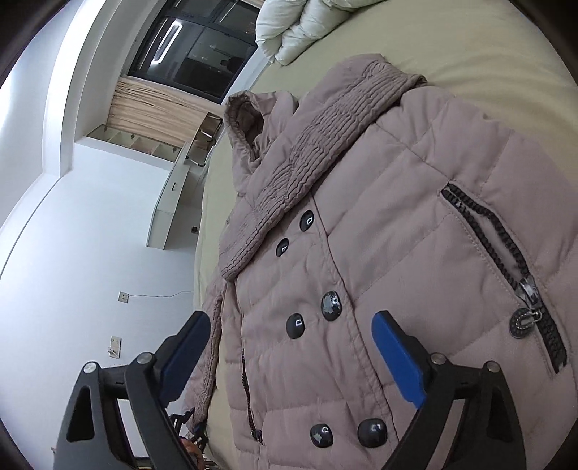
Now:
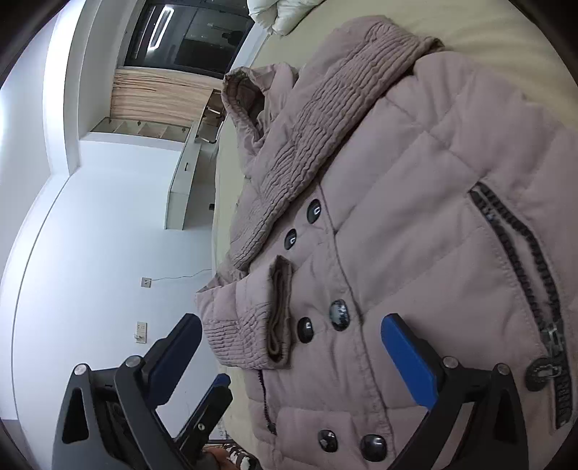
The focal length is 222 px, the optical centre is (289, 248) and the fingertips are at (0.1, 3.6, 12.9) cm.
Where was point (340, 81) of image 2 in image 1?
[339, 109]
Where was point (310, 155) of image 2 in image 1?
[308, 170]
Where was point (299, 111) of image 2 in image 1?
[299, 134]
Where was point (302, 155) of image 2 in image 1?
[300, 171]
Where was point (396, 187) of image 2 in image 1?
[382, 192]
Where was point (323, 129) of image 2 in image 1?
[321, 148]
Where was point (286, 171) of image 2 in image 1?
[283, 186]
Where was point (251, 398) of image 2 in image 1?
[233, 407]
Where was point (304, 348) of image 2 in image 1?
[295, 343]
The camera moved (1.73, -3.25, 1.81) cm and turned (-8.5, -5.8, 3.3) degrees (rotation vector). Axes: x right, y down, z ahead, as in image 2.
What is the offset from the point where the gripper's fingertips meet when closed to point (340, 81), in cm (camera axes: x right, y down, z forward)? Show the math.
In image 1: (339, 109)
Lens distortion: too large to triangulate
Depth: about 15.8 cm
Right of the camera: about 4.7 cm
Down from the camera: about -15.5 cm
Offset = (right, down, depth) - fingertips = (4.7, -15.5, 15.8) - (0.1, 3.6, 12.9) = (4.6, -19.1, 2.9) cm
Between the fingers? no
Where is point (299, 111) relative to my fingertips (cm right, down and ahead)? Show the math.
In image 1: (299, 134)
Lens distortion: too large to triangulate
Depth: about 21.6 cm
Right of the camera: about 1.1 cm
Down from the camera: about -15.5 cm
Offset = (right, down, depth) - fingertips = (1.1, -15.5, 21.6) - (0.1, 3.6, 12.9) = (1.0, -19.1, 8.7) cm
Between the fingers? no
